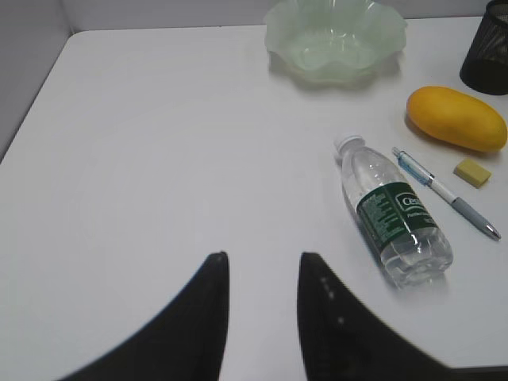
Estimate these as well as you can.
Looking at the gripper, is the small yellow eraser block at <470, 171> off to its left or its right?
right
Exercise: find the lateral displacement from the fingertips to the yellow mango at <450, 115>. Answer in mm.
right: 222
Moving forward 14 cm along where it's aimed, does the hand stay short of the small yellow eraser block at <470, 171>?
yep
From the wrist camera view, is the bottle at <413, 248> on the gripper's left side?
nope
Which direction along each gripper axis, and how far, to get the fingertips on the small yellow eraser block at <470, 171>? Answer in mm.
right: 239, then down: 80, then forward: 317
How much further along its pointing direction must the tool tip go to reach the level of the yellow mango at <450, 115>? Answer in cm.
35.0
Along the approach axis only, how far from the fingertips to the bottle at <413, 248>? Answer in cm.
19.5
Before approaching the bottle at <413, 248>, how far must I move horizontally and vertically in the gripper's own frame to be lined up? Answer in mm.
right: 135, then down: 107
